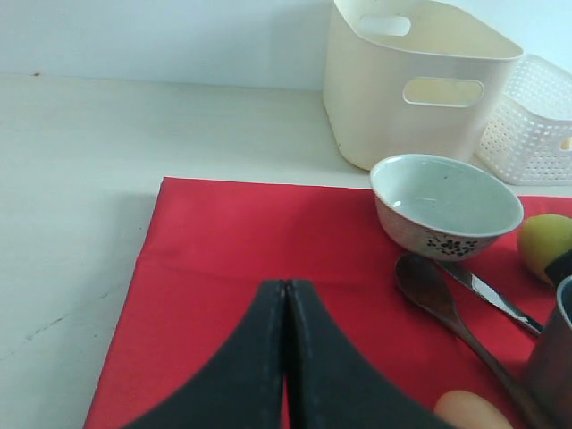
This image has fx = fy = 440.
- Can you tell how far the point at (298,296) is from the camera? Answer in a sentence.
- The photo places the point at (298,296) at a depth of 103 mm.
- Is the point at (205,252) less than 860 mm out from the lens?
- yes
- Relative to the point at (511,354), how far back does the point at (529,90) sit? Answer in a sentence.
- The distance from the camera to the point at (529,90) exceeds that to the point at (511,354) by 349 mm.
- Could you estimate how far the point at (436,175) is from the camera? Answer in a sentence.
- The z-distance from the camera to the point at (436,175) is 419 mm.
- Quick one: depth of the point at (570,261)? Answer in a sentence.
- From the lens, the point at (570,261) is about 328 mm away.
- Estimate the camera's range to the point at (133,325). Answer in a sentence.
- The point at (133,325) lies at roughly 294 mm from the camera.
